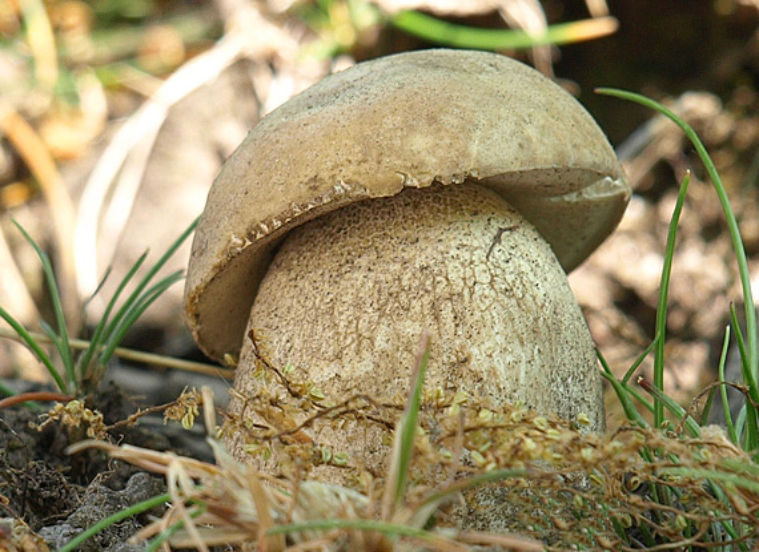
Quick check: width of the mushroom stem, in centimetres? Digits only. 6
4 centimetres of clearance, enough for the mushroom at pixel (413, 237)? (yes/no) No
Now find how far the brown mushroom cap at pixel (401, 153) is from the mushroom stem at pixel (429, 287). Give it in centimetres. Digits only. 3
